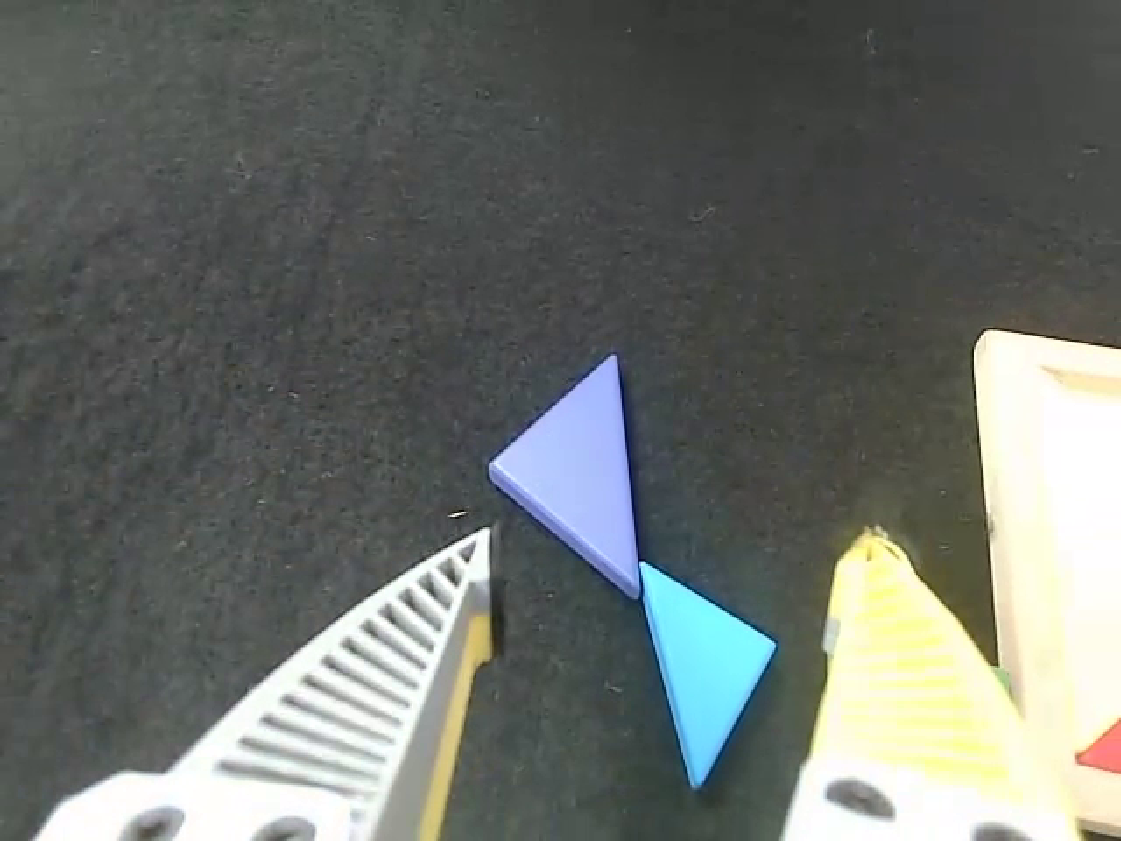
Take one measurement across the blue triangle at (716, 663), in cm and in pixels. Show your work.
Actual size ≈ 2.5 cm
Edges: (663, 678), (775, 648)
Size in the image = sqrt((775 - 663)^2 + (678 - 648)^2) = 116 px
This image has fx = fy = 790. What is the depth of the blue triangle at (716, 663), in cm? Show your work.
Depth = focal length * actual size / size in the image = 790 * 2.5 / 116 = 17.0 cm
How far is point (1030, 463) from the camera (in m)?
0.19
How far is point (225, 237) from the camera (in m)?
0.25
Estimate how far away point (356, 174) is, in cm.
26.0
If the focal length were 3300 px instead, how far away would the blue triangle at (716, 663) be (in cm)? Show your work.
Depth = focal length * actual size / size in the image = 3300 * 2.5 / 116 = 71.1 cm
